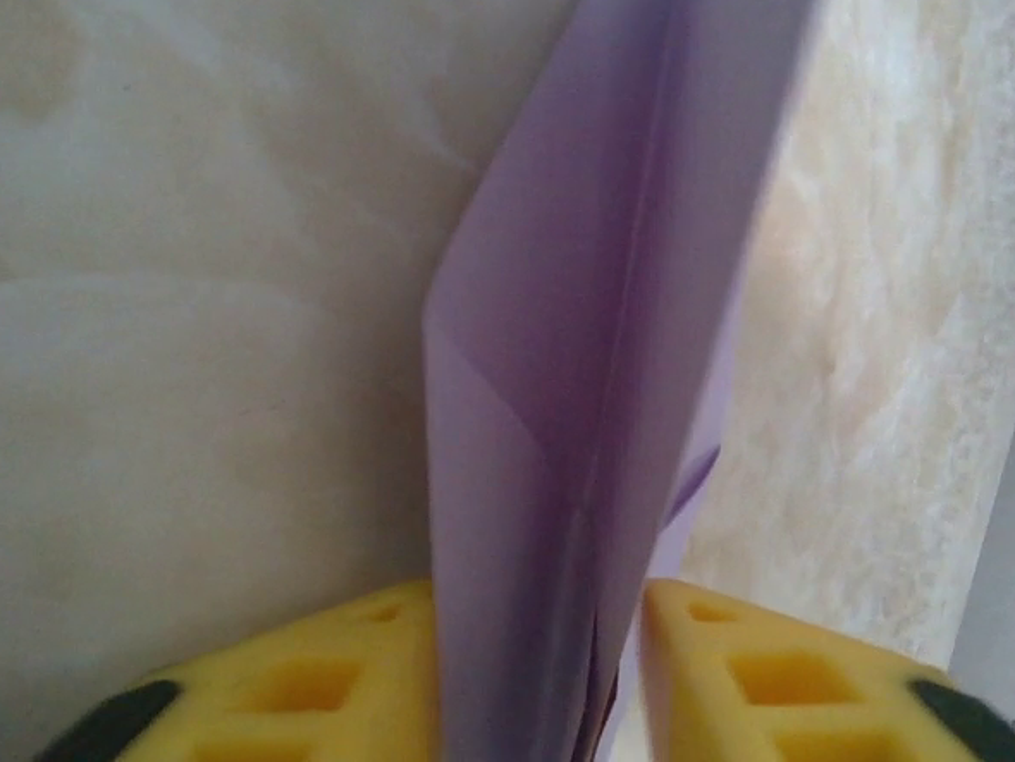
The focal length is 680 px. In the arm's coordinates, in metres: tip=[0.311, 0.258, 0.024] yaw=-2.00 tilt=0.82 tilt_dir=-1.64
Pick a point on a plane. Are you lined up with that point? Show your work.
Plane: pixel (594, 315)
Going straight down, the gripper lands at: (505, 590)
Error right in the image: about 0.023 m
Error up in the image: about 0.038 m
Image right, in the arm's axes = (cos(yaw), sin(yaw)) = (cos(-2.00), sin(-2.00)) = (-0.416, -0.909)
Image up, in the arm's axes = (-sin(yaw), cos(yaw)) = (0.909, -0.416)
Move = error right * image right + error up * image up = 0.023 * (-0.416, -0.909) + 0.038 * (0.909, -0.416) = (0.025, -0.037) m
New position = tip + move = (0.311, 0.258) + (0.025, -0.037) = (0.336, 0.221) m
Distance to move = sqrt(0.025^2 + (-0.037)^2) = 0.045 m
Lined up (within 0.02 m)? 0.045 >= 0.02, so no
